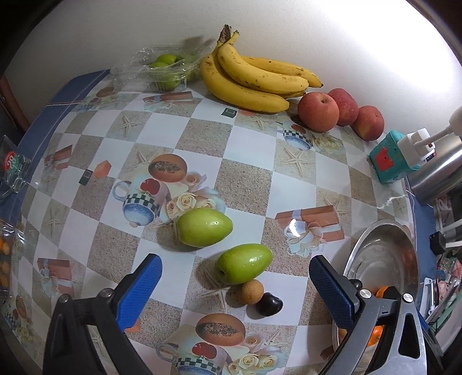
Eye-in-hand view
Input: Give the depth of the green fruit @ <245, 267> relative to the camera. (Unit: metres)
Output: 0.152 metres, roughly.
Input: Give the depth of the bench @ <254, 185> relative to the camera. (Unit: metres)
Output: 0.216 metres, roughly.
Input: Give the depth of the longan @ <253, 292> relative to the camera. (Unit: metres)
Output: 0.154 metres, roughly.
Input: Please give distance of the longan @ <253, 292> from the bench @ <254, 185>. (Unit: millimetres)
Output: That's roughly 124 millimetres.
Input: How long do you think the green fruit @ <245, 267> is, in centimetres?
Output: Roughly 5.4 centimetres.
